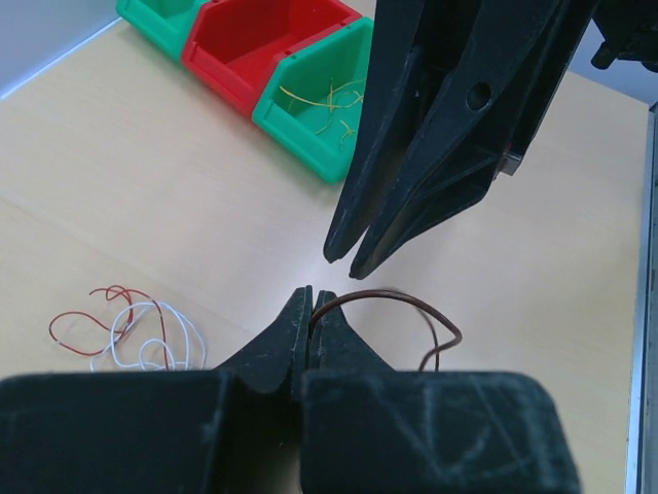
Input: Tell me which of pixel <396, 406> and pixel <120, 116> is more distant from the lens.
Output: pixel <120, 116>
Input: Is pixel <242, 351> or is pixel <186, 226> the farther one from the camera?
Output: pixel <186, 226>
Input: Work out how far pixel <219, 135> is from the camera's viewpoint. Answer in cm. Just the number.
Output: 44.7
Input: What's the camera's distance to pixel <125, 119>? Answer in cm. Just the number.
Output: 43.8
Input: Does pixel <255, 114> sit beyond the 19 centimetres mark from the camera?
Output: yes
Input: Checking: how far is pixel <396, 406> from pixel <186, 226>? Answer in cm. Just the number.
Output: 38.2
